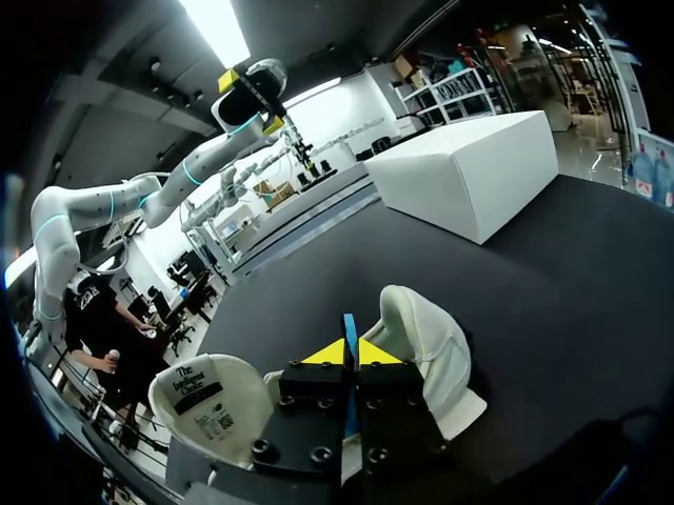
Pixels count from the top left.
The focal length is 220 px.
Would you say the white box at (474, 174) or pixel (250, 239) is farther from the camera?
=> pixel (250, 239)
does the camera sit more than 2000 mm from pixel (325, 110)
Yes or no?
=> Yes.
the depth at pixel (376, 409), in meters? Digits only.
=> 0.064
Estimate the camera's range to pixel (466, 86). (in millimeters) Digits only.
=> 2132
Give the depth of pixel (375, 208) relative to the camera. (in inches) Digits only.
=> 25.6
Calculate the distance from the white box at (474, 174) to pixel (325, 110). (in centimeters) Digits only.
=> 476.1
